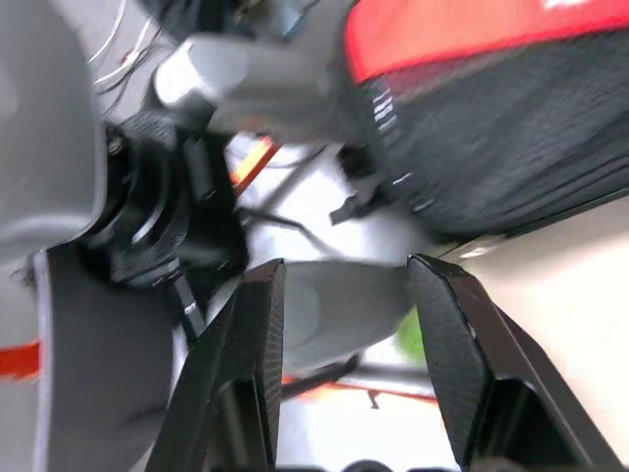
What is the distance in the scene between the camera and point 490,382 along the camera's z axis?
0.062 meters

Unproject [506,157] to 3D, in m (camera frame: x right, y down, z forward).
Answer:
(0.094, -0.037, 0.184)

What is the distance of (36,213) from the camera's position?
0.141 m

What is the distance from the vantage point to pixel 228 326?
0.072 meters

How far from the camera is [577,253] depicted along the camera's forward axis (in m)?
0.164

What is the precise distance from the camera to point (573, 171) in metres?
0.171

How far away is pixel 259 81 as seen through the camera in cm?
33.9

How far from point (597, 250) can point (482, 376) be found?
136 millimetres

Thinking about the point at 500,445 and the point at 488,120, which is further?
the point at 488,120

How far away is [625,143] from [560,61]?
0.161ft

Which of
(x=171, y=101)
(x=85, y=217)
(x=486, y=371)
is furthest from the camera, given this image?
(x=171, y=101)

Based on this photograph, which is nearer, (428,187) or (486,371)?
(486,371)

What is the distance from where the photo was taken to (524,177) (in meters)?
0.179

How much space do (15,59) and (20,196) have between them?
0.048 m

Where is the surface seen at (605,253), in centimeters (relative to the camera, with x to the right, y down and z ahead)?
(12.4, 0.7, 16.0)

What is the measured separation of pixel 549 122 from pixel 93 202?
0.677 feet

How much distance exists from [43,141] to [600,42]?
0.241m

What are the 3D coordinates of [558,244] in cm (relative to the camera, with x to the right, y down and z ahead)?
(10.9, 0.4, 16.7)

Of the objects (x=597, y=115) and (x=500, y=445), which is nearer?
(x=500, y=445)

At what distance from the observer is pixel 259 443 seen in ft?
0.217

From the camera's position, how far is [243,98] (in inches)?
12.93

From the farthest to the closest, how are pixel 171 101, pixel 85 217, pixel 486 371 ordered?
pixel 171 101 > pixel 85 217 > pixel 486 371

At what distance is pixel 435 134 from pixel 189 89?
0.188m
